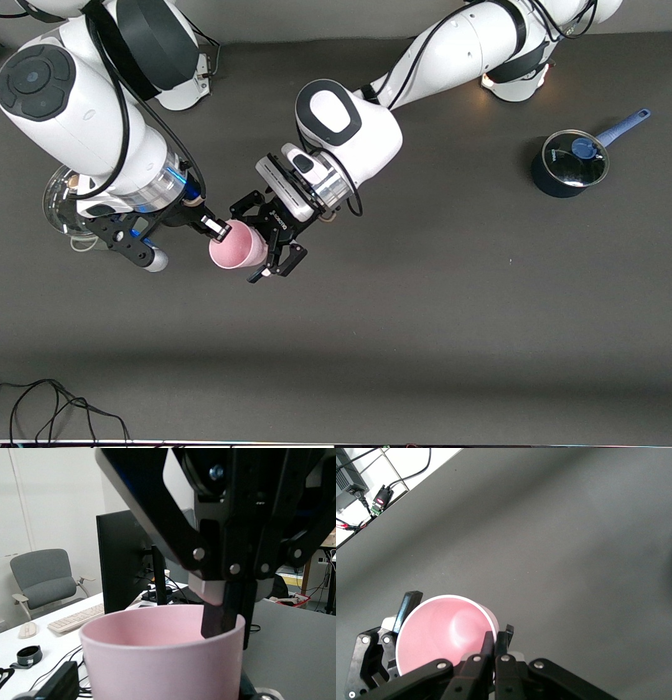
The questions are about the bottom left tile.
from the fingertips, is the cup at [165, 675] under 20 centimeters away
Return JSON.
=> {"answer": true}
